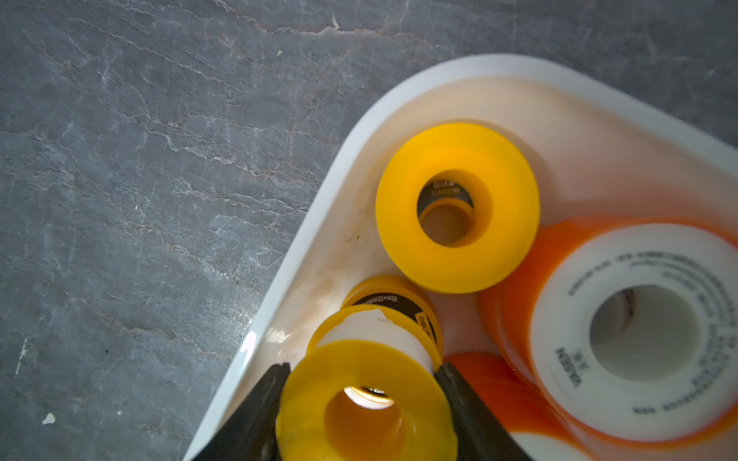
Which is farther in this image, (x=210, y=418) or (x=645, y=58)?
(x=645, y=58)

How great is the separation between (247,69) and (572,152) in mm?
164

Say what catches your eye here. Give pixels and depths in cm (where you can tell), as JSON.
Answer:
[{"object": "black-faced yellow spool", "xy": [403, 303], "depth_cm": 12.0}, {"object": "all-yellow spool", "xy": [365, 407]}, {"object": "orange spool", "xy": [639, 332], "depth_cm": 9.6}]

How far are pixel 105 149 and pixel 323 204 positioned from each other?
6.98 inches

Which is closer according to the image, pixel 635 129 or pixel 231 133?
pixel 635 129

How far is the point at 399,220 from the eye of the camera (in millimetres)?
96

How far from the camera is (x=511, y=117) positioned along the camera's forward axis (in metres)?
0.084

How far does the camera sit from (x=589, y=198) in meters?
0.096

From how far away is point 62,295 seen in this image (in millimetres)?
171

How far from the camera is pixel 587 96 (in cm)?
7.1

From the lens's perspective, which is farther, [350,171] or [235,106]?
[235,106]

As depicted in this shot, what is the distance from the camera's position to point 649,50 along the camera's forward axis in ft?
0.412

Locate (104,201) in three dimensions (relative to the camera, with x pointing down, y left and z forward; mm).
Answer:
(-17, 164, 165)

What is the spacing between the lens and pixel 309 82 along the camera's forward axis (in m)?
0.147

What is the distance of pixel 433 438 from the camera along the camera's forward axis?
0.074 m

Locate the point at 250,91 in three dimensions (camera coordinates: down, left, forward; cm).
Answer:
(-7.5, 6.5, 15.1)

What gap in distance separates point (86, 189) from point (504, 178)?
240mm

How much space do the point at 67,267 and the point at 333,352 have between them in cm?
20.7
